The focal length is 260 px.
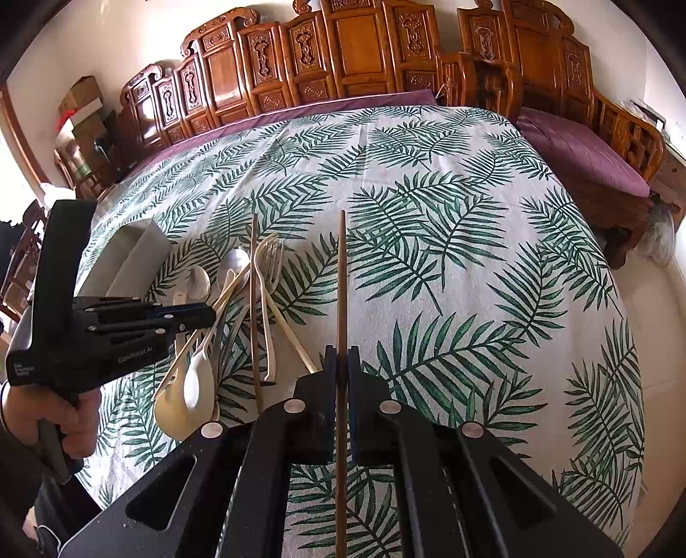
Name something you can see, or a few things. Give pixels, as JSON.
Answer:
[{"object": "brown chopstick", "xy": [342, 279]}]

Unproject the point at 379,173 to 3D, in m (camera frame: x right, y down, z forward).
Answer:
(0.050, -0.153, 0.321)

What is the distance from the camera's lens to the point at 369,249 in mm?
247

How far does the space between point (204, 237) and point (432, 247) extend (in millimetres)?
281

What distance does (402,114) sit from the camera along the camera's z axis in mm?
447

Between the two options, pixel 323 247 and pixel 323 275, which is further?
pixel 323 247

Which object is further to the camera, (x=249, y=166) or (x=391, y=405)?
(x=249, y=166)

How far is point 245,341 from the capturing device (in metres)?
0.21

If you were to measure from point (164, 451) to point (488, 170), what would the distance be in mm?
487

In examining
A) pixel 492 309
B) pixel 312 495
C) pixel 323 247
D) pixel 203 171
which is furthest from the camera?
pixel 203 171

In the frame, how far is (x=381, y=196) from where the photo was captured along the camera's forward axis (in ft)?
0.95

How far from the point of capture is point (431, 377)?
0.556 feet

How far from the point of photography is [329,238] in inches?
10.42

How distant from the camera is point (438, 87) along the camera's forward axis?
0.84 metres

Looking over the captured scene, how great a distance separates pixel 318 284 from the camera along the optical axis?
23.3 cm

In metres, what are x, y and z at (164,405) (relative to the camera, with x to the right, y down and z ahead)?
(-0.135, 0.088, 0.155)

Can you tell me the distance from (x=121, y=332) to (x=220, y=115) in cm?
146.9

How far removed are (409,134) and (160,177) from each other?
62.5 centimetres
